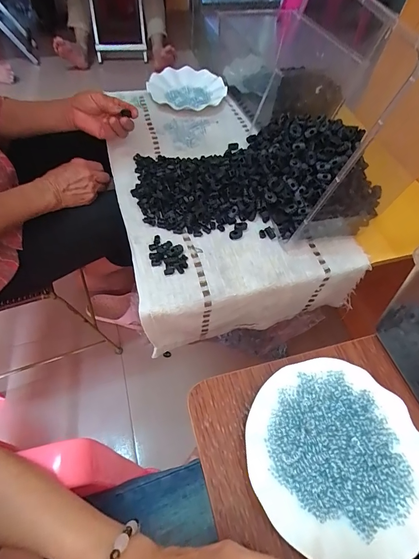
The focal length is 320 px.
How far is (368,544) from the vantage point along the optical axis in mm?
290

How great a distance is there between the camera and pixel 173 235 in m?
0.528

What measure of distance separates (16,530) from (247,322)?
15.72 inches

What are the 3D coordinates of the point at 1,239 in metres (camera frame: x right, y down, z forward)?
(-0.344, -0.067, 0.533)

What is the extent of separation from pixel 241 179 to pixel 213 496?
0.464m

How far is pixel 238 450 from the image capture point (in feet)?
1.139

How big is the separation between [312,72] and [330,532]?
70.8cm

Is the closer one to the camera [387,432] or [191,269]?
[387,432]

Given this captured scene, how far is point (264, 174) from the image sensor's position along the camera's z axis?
55.6 centimetres

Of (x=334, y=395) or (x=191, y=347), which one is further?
(x=191, y=347)

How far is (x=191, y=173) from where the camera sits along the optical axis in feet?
1.845

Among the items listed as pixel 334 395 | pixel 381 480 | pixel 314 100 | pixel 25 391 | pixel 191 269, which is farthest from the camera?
pixel 25 391

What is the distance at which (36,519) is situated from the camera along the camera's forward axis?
0.916 feet

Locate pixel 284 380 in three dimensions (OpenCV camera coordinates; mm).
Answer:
(84, 114, 364)

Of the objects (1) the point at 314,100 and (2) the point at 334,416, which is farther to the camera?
(1) the point at 314,100

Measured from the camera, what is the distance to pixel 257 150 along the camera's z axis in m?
0.586

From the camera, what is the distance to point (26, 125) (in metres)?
0.611

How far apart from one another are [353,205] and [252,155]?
7.79 inches

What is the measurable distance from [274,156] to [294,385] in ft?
1.278

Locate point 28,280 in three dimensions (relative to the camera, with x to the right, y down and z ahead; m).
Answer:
(-0.363, 0.001, 0.648)

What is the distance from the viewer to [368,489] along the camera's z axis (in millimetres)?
308

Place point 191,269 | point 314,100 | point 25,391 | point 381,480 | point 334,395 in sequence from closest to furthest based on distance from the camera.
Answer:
point 381,480, point 334,395, point 191,269, point 314,100, point 25,391

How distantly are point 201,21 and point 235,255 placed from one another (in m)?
2.236
